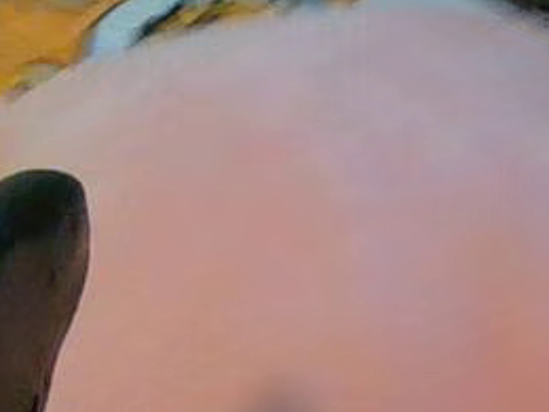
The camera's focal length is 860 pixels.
Is it more than 0.25 metres from the camera to point column 366, row 364? Reply YES or NO.
=> NO
What's the depth to point column 328, row 320 in metres?
=> 0.169 metres
Which one is closer to the lens, point column 264, row 292 or point column 442, row 144, in this image?
=> Point column 264, row 292
Is it the case that point column 195, row 241 is closer to the camera than point column 514, row 294? Reply YES or NO.
=> NO
how far apart point column 514, row 294 and point column 442, row 144
(Unit: metres)
=> 0.053 metres
